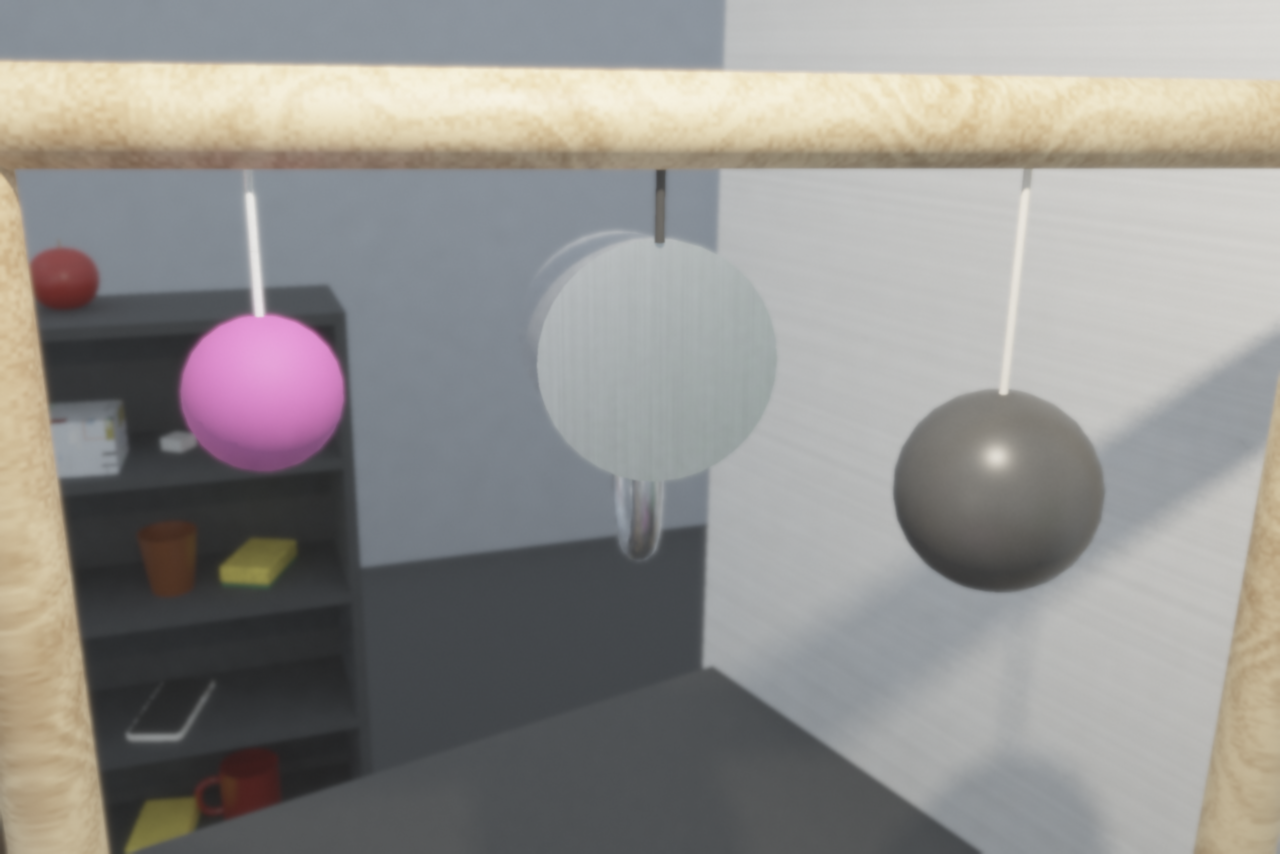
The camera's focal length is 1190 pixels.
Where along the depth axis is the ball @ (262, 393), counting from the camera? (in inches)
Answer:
12.1 inches
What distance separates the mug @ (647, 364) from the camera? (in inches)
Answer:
13.5 inches
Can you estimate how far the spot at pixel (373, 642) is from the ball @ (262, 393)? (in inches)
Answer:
97.9 inches
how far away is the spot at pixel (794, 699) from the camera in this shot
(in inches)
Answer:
32.3 inches
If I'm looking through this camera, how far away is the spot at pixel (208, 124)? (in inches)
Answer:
11.6 inches
